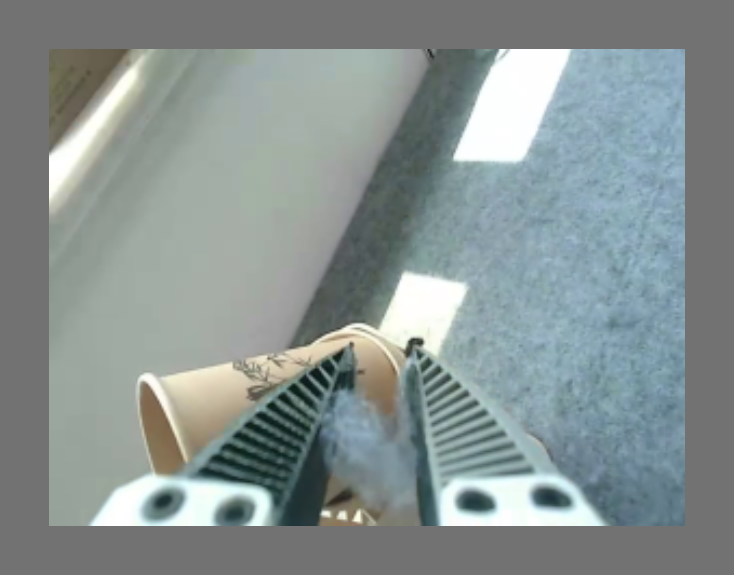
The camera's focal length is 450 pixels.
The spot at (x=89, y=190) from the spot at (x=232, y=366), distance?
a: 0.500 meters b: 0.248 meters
b
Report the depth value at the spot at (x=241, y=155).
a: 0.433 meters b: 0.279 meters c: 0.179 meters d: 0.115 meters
a
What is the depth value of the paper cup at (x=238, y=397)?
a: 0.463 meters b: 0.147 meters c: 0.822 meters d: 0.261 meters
b
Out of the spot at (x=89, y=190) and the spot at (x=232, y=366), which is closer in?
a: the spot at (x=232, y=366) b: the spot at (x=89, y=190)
a
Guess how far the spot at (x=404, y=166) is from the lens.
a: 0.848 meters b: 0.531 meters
b
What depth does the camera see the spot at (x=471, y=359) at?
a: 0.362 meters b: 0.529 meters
a
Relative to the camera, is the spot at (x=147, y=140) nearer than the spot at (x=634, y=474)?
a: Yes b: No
b
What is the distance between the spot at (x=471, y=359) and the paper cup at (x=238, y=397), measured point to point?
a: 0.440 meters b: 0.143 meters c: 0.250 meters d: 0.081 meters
c
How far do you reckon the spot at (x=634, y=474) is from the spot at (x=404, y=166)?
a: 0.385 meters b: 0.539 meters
a
